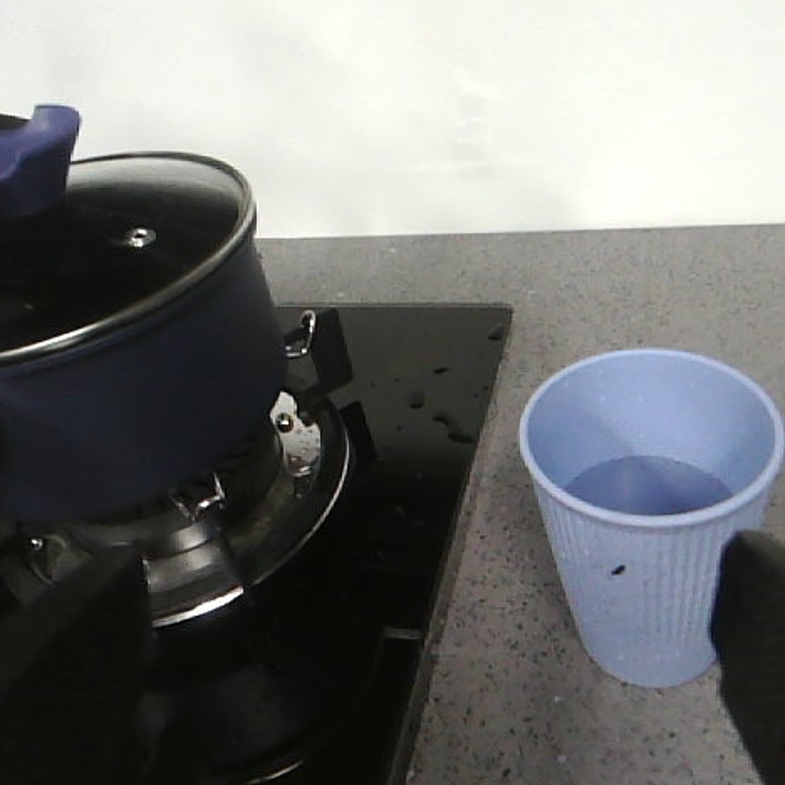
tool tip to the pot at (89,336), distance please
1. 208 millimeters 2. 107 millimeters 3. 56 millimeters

1

